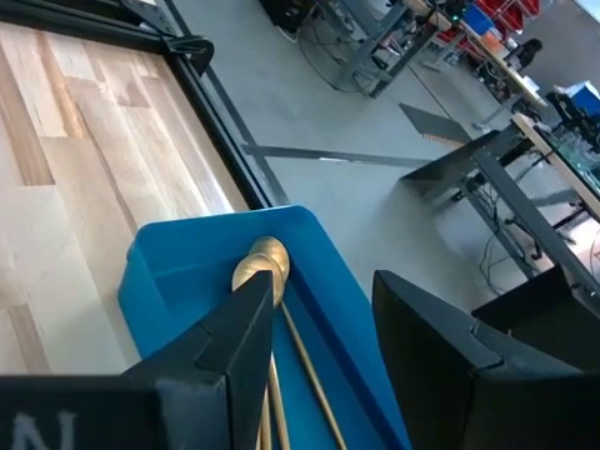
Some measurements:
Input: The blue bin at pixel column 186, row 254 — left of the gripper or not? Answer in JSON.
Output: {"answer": true}
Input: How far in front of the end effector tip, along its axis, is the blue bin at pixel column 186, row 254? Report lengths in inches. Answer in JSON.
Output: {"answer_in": 8.1}
